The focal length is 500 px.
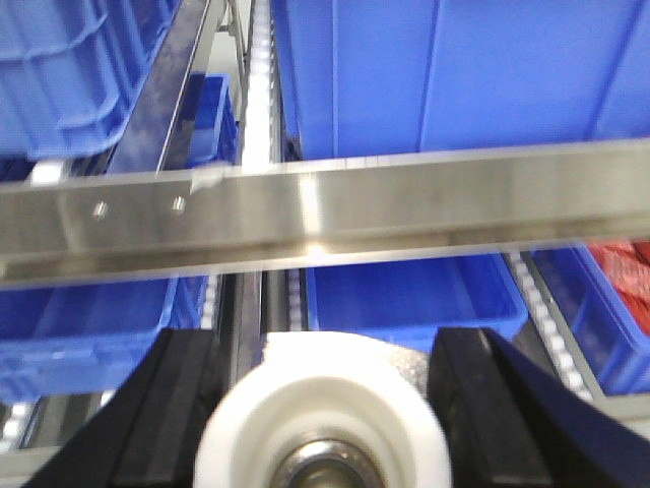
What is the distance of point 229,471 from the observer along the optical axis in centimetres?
7.9

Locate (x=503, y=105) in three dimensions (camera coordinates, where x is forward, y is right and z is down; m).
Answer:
(0.371, 0.133, -0.091)

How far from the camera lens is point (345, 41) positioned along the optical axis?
33.2cm

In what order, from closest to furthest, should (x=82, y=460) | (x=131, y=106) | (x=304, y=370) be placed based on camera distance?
(x=82, y=460) < (x=304, y=370) < (x=131, y=106)

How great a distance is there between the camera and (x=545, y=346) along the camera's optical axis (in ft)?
2.872

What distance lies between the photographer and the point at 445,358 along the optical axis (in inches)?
3.79

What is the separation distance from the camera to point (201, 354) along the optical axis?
0.321 ft

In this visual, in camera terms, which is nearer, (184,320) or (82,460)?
(82,460)

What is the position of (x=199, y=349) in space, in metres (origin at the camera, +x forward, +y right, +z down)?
(0.099, -0.024, 0.024)

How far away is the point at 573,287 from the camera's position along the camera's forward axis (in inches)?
34.24

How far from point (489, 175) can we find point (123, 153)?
0.287 meters

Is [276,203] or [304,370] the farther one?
[276,203]

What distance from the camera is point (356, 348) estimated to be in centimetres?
10.2

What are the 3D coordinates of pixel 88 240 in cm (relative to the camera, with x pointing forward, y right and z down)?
(37.5, -17.3, 0.9)

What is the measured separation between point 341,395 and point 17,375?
2.831ft

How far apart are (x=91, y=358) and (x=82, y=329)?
160mm

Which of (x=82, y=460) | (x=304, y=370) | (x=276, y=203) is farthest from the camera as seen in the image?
(x=276, y=203)

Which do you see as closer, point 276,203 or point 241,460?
point 241,460

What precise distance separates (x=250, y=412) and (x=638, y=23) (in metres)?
0.375

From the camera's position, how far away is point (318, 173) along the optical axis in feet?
1.174

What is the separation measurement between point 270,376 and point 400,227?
301 mm

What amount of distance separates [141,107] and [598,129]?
38.5cm

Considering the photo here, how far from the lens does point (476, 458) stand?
75 mm
